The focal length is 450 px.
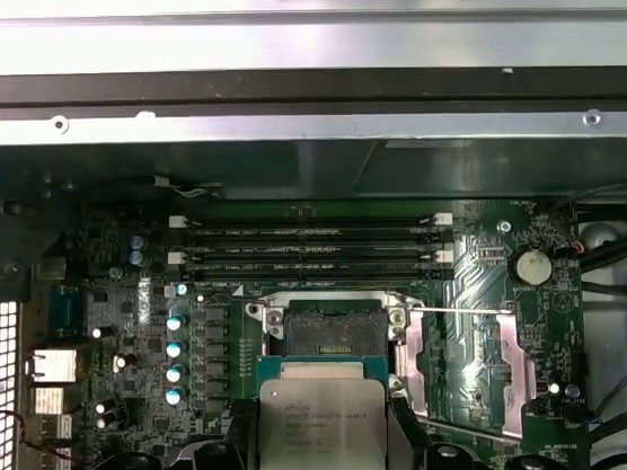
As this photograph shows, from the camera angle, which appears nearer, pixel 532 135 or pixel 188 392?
pixel 532 135

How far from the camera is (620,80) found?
0.115 m

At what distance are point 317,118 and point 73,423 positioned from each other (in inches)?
8.86

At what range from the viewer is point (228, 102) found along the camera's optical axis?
4.50 inches

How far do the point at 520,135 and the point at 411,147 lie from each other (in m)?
0.052

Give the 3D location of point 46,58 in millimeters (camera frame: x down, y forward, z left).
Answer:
(-116, 284, 174)

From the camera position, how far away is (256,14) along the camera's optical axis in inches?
11.46

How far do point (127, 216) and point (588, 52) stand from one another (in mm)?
305

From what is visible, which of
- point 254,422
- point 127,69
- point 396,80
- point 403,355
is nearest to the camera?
point 396,80

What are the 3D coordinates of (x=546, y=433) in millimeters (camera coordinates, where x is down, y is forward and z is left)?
(113, 255, -132)

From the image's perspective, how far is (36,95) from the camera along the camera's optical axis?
11.4 cm

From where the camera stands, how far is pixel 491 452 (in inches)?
9.98

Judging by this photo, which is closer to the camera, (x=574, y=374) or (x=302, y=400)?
(x=302, y=400)

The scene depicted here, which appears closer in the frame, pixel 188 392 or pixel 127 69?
pixel 188 392

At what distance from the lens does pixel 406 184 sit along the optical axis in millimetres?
232

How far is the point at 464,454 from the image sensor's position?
109mm

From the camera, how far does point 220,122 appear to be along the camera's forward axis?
0.114 m

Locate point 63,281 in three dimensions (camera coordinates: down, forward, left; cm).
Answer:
(2.7, 25.2, 14.5)

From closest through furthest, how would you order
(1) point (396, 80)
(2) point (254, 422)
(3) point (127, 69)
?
(1) point (396, 80)
(2) point (254, 422)
(3) point (127, 69)

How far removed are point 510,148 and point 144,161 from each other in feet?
0.471

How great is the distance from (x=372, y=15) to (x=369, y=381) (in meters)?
0.239

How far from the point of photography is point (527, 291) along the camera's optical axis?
26.2 cm

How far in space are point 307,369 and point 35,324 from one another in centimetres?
16.6
